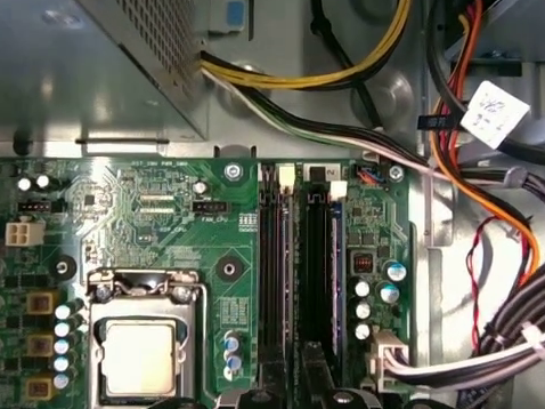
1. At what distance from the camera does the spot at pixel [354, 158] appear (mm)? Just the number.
202
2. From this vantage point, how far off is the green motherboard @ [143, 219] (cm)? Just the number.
20.2
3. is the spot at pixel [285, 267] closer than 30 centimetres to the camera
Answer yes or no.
yes
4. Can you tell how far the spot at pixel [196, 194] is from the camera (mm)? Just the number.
202
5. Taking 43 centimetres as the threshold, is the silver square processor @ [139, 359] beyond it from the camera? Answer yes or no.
no
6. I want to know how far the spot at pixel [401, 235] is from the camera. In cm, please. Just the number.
20.2
